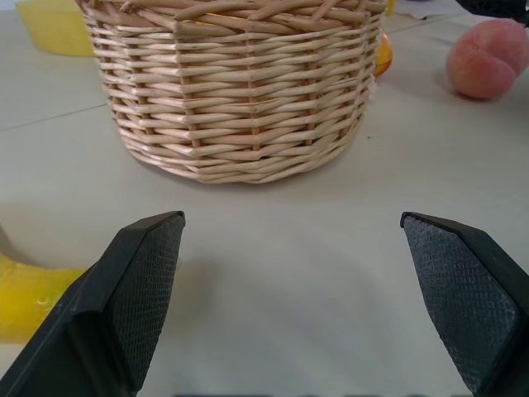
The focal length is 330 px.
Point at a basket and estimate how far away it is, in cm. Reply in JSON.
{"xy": [240, 92], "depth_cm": 15.7}
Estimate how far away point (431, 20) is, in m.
0.521
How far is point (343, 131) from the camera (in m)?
0.209
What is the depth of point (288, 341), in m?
0.134
